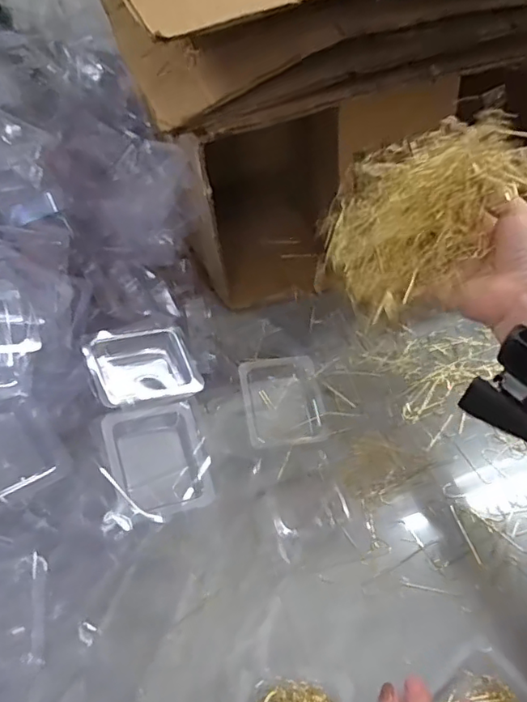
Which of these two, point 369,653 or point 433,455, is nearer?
point 369,653

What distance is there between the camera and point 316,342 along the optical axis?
0.601 m

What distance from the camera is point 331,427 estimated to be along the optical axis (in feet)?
1.701

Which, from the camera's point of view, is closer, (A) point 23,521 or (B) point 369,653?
(B) point 369,653

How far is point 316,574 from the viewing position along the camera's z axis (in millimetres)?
423

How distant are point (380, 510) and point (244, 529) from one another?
0.392ft

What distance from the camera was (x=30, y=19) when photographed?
2.701ft

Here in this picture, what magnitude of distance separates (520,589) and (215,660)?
0.238m

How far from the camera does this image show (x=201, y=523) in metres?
0.469

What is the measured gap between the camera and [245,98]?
0.519 m

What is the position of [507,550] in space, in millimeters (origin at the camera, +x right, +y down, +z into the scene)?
(199, 163, 426)

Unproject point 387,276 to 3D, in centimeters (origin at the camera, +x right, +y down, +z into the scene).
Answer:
(10.4, -6.0, 46.0)

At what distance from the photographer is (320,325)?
625 mm

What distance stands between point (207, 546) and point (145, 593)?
0.062 m

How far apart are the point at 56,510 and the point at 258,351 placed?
0.859ft

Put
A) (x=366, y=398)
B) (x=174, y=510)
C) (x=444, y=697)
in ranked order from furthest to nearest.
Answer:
(x=366, y=398) → (x=174, y=510) → (x=444, y=697)

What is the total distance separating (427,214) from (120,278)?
315 mm

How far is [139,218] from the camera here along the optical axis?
59.9 cm

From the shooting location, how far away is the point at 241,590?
42.3cm

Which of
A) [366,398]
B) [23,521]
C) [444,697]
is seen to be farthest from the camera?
[366,398]

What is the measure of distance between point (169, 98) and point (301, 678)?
1.620ft

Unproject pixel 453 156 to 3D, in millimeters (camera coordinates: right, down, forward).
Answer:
(150, -150, 443)

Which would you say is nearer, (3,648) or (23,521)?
(3,648)
